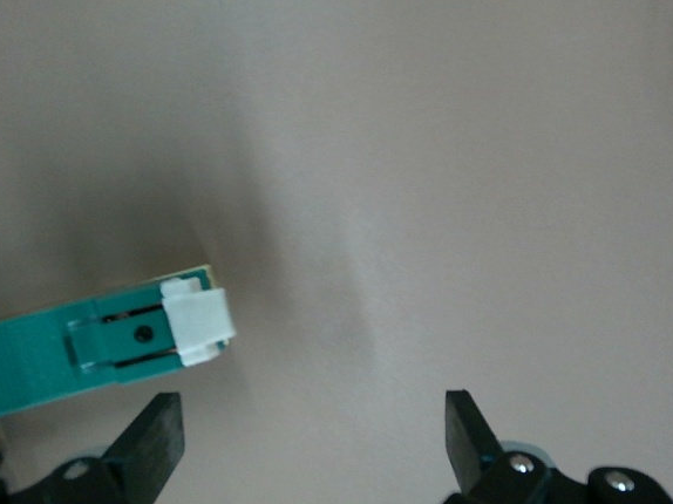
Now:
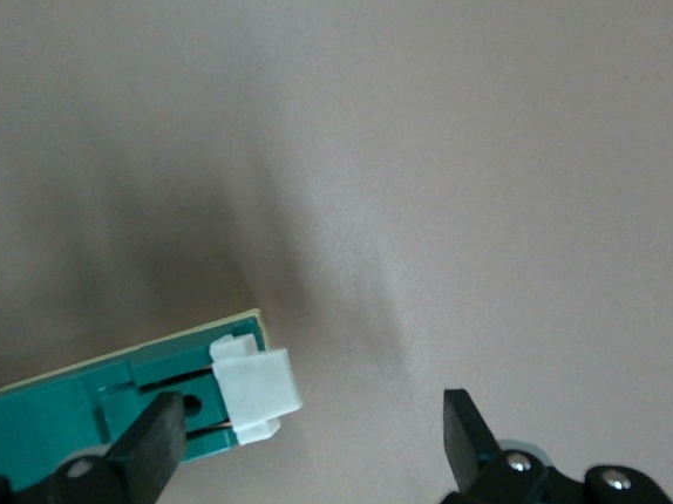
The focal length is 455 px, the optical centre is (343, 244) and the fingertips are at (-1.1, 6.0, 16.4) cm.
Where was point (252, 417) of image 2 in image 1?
[193, 342]
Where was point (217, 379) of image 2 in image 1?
[166, 311]
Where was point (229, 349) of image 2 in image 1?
[177, 288]
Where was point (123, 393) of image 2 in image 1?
[89, 325]
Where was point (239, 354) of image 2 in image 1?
[185, 292]
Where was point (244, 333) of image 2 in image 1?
[191, 277]
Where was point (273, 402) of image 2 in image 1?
[211, 330]
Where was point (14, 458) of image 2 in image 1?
out of view
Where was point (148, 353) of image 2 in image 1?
[112, 295]
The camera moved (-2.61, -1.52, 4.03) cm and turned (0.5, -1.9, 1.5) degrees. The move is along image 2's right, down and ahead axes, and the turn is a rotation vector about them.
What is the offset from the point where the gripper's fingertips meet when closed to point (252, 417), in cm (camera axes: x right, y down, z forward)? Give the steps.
Match in image 1: (193, 342)
Lens distortion: small
Corrected for the turn = (193, 342) rotated by (-0.5, 1.9, -1.5) degrees = (212, 349)
Parallax in y = 349 - 417 = -68 px
Pixels from centre = 349 - 244 = 105 px
Depth = (focal length · move down - pixels from centre · move ahead) / parallax = (455 · (-1.52) - 105 · 4.03) / (-68) = (-691.6 - 423.15) / (-68) = -1114.75 / (-68) = 16.4 cm
Right of the camera = (x - centre x) · depth / focal length = (252 - 343) · 16.4 / 455 = -3.3 cm
Down from the camera = (y - centre y) · depth / focal length = (417 - 244) · 16.4 / 455 = 6.2 cm
From the fingertips = (right, down, depth) - fingertips = (-3.3, 6.2, 16.4) - (-1.1, 6.0, 16.4) = (-2.2, 0.2, 0.0) cm
Between the fingers? maybe
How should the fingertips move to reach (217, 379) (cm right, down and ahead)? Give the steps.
Match in image 1: (166, 311)
Lens distortion: small
Corrected for the turn = (166, 311) rotated by (-0.5, 1.9, -1.5) degrees = (185, 319)
Parallax in y = 319 - 379 = -60 px
Pixels from centre = 319 - 244 = 75 px
Depth = (focal length · move down - pixels from centre · move ahead) / parallax = (455 · (-1.52) - 75 · 4.03) / (-60) = (-691.6 - 302.25) / (-60) = -993.85 / (-60) = 16.6 cm
Right of the camera = (x - centre x) · depth / focal length = (217 - 343) · 16.6 / 455 = -4.6 cm
Down from the camera = (y - centre y) · depth / focal length = (379 - 244) · 16.6 / 455 = 4.9 cm
From the fingertips = (right, down, depth) - fingertips = (-4.6, 4.9, 16.6) - (-1.1, 6.0, 16.4) = (-3.5, -1.1, 0.2) cm
Between the fingers? maybe
